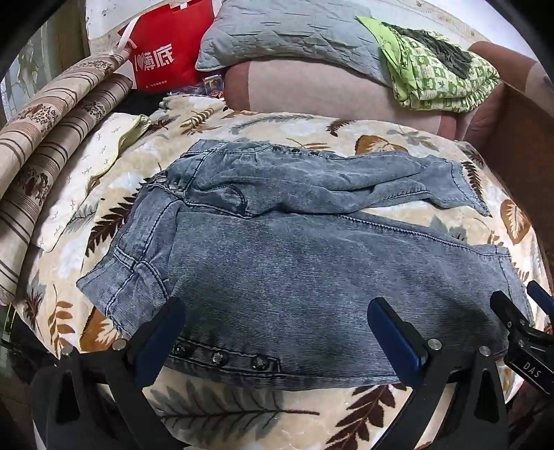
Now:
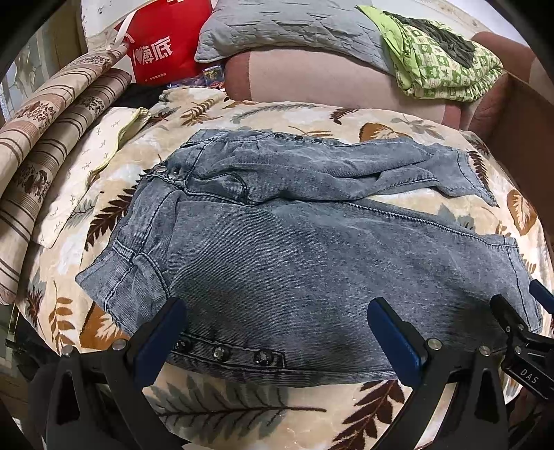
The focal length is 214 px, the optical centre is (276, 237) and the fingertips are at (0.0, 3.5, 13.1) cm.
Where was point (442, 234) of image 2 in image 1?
[433, 246]
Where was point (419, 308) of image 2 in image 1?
[409, 317]
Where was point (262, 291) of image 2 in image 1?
[259, 300]
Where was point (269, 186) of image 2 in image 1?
[266, 199]
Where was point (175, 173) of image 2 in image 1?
[175, 183]
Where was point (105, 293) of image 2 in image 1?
[107, 299]
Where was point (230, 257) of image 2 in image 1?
[229, 267]
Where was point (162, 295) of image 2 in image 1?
[163, 303]
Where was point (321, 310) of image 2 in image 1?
[315, 319]
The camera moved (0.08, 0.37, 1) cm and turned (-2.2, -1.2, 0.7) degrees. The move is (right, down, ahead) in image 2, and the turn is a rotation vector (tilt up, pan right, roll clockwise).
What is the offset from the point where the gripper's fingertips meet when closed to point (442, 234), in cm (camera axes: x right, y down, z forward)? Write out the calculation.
Same point in image 1: (433, 246)
Lens distortion: too large to triangulate
Estimated depth ≈ 20.8 cm
Right of the camera ≈ 20.9 cm
Down from the camera ≈ -0.4 cm
Offset = (right, down, depth) - fingertips = (20.9, -0.4, 20.8) - (0.0, 3.5, 13.1) = (20.9, -3.9, 7.7) cm
Is that point where the fingertips would close? no
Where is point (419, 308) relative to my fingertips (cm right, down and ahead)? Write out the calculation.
Same point in image 1: (409, 317)
Lens distortion: too large to triangulate
Estimated depth ≈ 16.1 cm
Right of the camera ≈ 13.6 cm
Down from the camera ≈ 6.7 cm
Offset = (right, down, depth) - fingertips = (13.6, 6.7, 16.1) - (0.0, 3.5, 13.1) = (13.6, 3.2, 3.0) cm
Is that point where the fingertips would close? no
